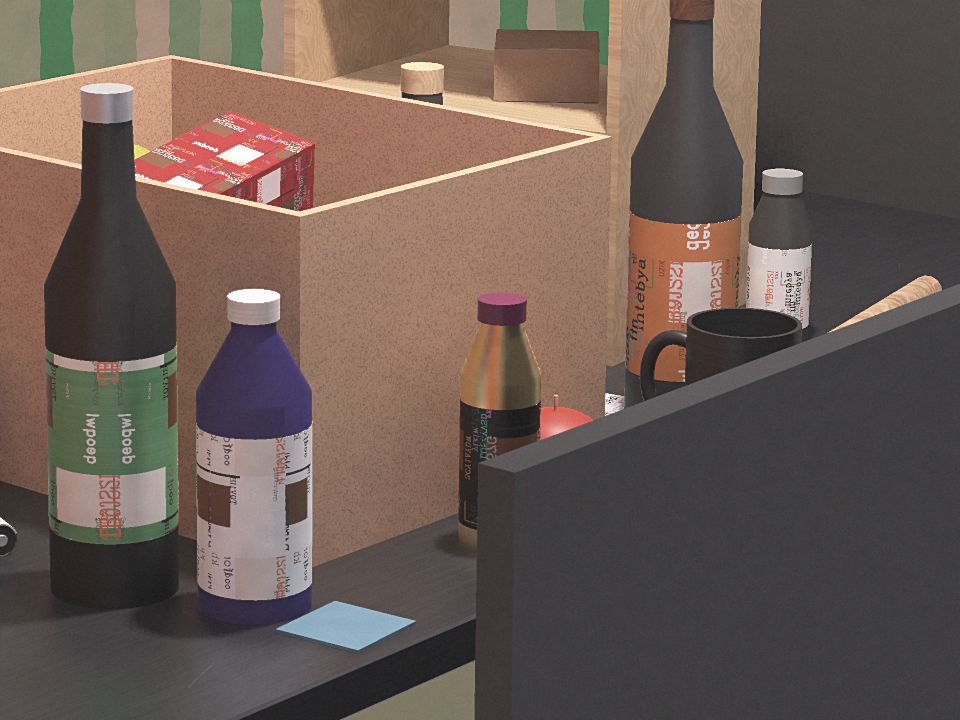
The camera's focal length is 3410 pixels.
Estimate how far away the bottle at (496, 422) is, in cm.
208.9
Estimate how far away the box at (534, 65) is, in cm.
252.5
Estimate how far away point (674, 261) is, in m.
2.292
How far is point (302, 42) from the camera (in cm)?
258.2
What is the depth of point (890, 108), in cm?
296.8
